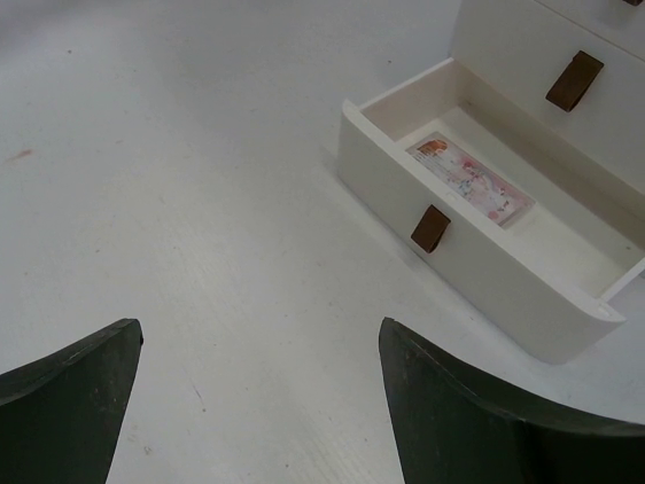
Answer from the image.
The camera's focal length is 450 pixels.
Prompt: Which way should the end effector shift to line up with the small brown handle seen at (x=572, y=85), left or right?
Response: right

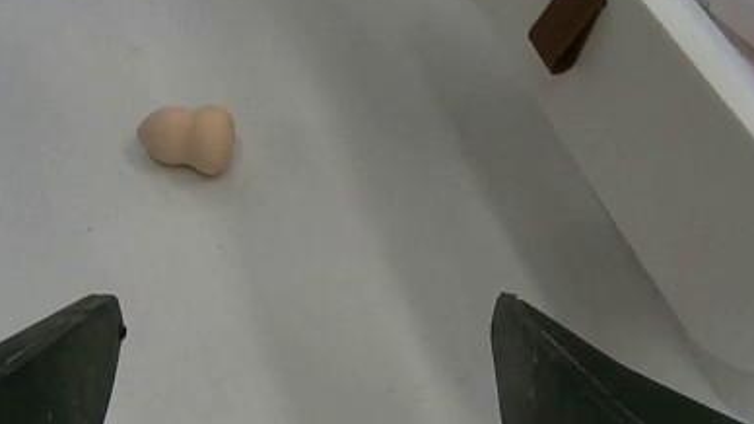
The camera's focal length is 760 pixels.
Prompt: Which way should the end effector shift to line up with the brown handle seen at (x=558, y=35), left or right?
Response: right

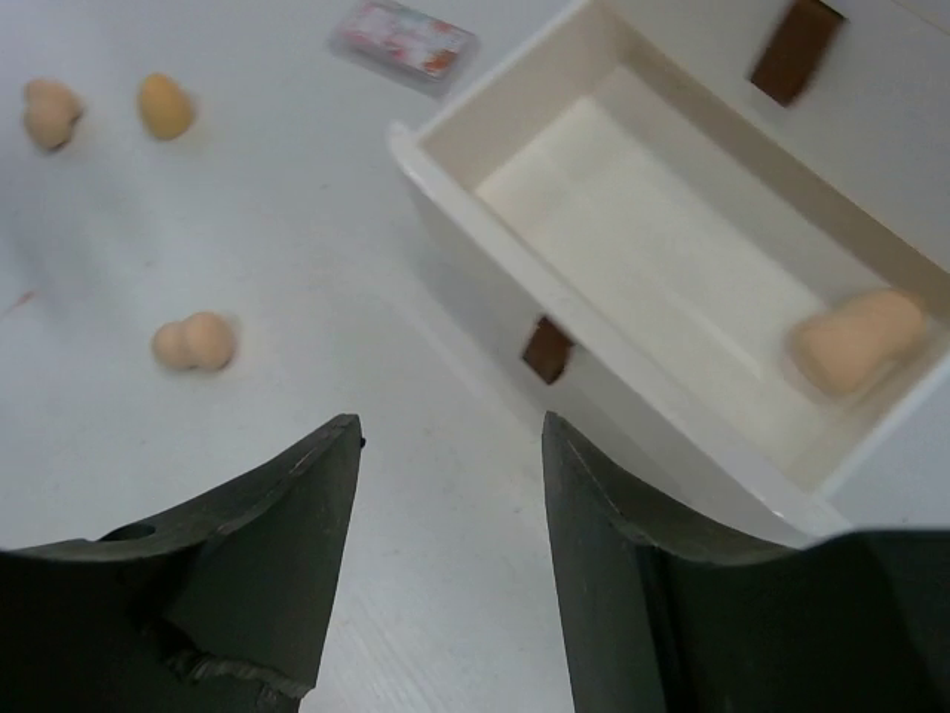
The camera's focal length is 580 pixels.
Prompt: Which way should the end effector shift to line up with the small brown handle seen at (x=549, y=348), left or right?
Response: right

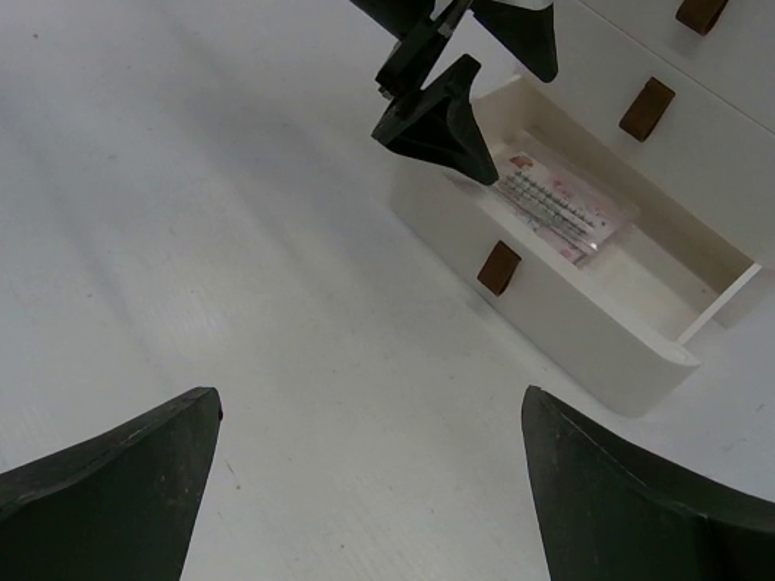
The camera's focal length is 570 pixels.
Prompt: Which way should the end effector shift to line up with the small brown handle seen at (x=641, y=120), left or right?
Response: right

